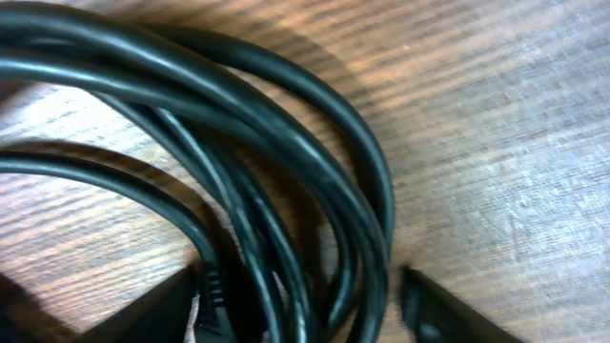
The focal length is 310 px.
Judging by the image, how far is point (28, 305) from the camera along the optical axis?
0.329 feet

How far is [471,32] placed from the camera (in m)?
0.071

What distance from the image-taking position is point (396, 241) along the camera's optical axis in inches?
3.60

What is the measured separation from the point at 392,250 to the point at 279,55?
0.063 metres

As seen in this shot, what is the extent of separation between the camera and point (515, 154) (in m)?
0.082

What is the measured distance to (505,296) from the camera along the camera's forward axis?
3.91 inches

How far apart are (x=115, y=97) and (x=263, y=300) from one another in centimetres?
6.3

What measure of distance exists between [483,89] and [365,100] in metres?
0.029

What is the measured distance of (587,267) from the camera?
0.095 m

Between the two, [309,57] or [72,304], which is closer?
[309,57]

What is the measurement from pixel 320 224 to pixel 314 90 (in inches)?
1.51

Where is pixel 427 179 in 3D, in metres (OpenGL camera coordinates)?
(0.034, -0.002, -0.084)

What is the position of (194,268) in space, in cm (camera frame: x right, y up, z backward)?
(-3.2, -3.0, -9.3)

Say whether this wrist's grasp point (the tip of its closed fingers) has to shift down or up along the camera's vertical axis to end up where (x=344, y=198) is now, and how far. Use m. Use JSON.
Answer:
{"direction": "up", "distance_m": 0.029}

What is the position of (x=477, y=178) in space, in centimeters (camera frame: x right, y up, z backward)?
(4.8, -0.2, -8.4)

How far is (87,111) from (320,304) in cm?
8.5

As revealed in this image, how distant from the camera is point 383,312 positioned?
87 millimetres

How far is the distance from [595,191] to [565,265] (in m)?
0.025

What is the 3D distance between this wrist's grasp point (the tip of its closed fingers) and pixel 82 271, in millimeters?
68

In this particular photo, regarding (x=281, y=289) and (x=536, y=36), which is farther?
(x=281, y=289)

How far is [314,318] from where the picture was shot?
0.289 ft

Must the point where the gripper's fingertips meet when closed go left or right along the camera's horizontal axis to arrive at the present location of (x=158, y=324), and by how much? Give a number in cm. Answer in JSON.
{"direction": "left", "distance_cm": 3.2}

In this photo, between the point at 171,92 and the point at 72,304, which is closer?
the point at 171,92

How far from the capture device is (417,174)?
0.084 m

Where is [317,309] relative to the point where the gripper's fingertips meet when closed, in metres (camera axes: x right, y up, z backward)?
(0.005, -0.008, -0.001)
